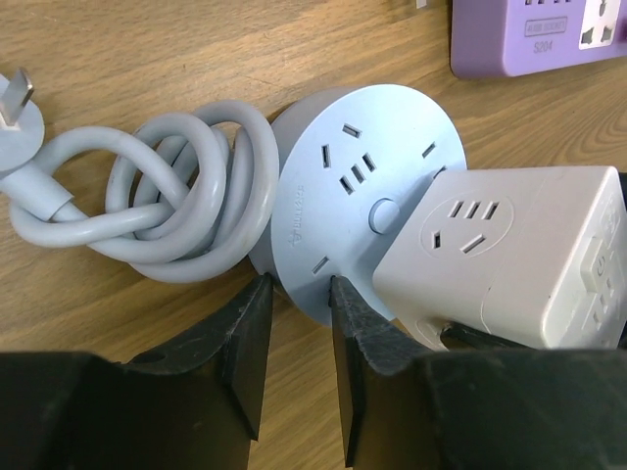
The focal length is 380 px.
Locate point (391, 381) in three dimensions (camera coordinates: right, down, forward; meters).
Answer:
(0.009, 0.016, 0.044)

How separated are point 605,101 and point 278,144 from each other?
0.923 ft

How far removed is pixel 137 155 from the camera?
110mm

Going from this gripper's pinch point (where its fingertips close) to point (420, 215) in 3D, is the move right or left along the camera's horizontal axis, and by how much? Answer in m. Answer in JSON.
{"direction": "right", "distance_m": 0.044}

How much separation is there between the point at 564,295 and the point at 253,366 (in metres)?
0.082

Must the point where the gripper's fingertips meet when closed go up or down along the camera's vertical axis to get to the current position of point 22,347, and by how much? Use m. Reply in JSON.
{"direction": "down", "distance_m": 0.020}

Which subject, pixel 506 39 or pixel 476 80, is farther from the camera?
pixel 476 80

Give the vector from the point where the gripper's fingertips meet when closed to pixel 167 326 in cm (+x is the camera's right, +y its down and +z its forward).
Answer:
(-5.3, 1.8, 0.2)

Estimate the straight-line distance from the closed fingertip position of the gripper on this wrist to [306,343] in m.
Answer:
0.049

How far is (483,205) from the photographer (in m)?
0.123

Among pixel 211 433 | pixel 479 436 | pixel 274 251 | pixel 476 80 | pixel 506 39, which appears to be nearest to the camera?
pixel 479 436

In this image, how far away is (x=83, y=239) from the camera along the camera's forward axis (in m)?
0.104

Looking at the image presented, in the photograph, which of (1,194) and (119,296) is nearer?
(1,194)

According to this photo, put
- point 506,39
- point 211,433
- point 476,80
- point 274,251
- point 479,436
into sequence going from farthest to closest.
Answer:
point 476,80, point 506,39, point 274,251, point 211,433, point 479,436

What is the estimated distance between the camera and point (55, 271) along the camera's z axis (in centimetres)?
12.9

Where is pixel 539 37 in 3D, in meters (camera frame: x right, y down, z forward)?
(0.107, -0.098, 0.182)

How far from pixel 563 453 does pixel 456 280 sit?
86mm

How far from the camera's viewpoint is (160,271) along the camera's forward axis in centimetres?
11.1

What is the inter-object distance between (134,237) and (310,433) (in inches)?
5.49

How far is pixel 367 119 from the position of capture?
0.137 m

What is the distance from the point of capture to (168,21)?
5.27 inches

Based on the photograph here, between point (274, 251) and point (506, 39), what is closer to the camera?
point (274, 251)

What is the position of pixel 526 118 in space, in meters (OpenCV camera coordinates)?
(0.133, -0.077, 0.240)

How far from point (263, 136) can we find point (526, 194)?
8.1cm

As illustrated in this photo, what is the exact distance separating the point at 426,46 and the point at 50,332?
0.674ft

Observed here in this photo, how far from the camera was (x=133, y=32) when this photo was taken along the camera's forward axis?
0.424 ft

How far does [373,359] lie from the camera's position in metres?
0.070
